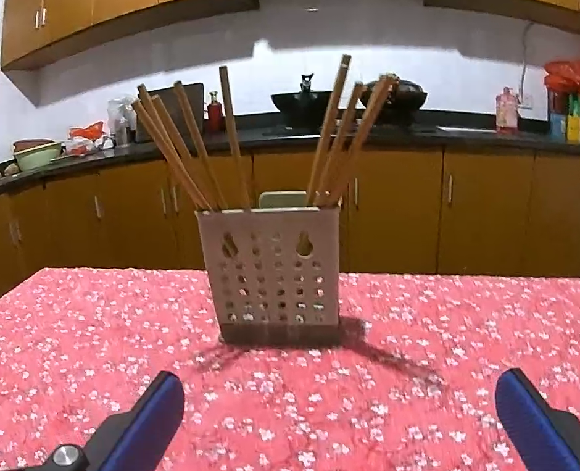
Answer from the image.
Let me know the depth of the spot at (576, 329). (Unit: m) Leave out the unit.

0.3

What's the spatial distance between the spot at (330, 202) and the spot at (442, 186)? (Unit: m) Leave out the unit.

1.3

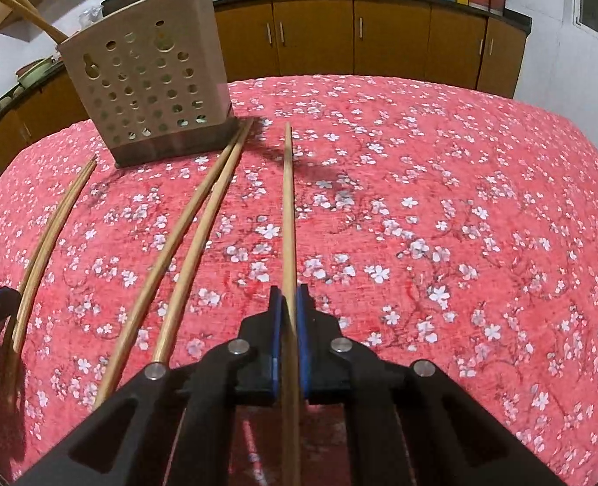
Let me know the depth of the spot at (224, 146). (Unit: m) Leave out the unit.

0.2

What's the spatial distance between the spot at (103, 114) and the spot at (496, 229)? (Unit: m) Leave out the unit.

0.3

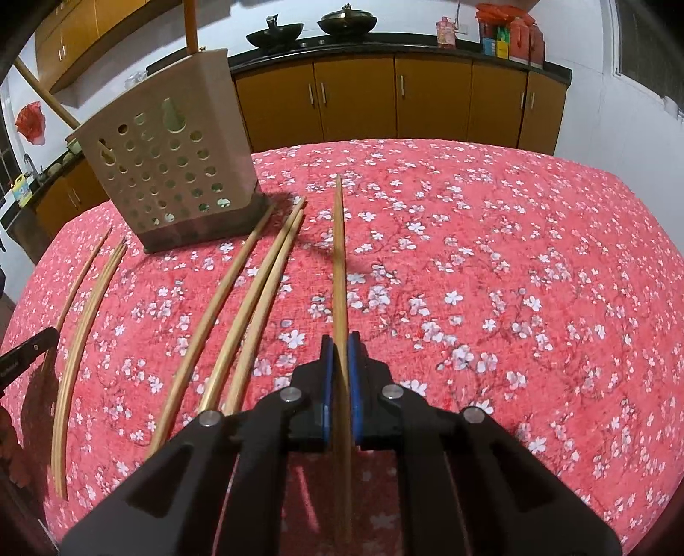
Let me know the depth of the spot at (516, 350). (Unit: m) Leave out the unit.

0.1

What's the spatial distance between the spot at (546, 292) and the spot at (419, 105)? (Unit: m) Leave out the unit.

1.3

